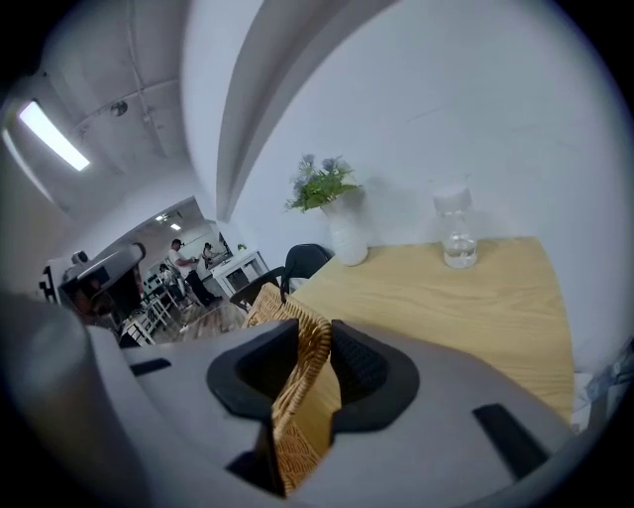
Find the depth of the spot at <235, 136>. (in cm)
Roughly 64.0 cm from the viewpoint.
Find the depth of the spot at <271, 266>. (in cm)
Roughly 164.5 cm from the viewpoint.
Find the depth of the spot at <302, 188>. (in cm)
Roughly 36.4 cm from the viewpoint.
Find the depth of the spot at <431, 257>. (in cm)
Roughly 29.9 cm from the viewpoint.
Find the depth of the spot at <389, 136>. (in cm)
Roughly 28.0 cm from the viewpoint.
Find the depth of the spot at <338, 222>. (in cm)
Roughly 42.2 cm from the viewpoint.
